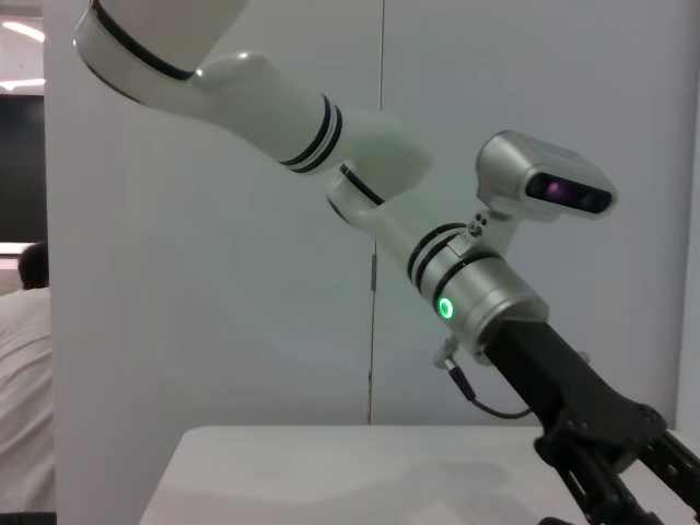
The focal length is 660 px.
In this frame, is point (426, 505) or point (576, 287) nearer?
point (426, 505)

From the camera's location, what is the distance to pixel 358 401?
0.749 m

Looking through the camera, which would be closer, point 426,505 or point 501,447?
point 426,505

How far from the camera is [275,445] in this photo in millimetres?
677

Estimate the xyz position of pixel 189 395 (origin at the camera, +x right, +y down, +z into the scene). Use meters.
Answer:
(-0.185, 0.144, 0.733)

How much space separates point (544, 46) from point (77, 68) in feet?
1.606

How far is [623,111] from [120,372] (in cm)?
61.7

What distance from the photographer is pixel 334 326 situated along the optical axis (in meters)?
0.735

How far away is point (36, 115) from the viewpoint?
3.881 meters

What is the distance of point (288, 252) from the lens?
0.721 meters

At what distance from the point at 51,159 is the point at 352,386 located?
1.323 ft

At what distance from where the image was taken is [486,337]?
1.463ft

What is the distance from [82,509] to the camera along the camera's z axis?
736 millimetres

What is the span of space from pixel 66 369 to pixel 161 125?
28.1 cm

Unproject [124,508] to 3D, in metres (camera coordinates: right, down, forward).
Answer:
(-0.258, 0.270, 0.740)

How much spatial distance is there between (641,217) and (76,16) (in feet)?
2.104

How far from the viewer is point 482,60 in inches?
27.90

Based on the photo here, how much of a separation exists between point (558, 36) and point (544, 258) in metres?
0.239

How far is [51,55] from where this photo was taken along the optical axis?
690 millimetres

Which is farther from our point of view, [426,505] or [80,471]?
[80,471]

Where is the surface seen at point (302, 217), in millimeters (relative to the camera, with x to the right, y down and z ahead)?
(-60, -51, 717)
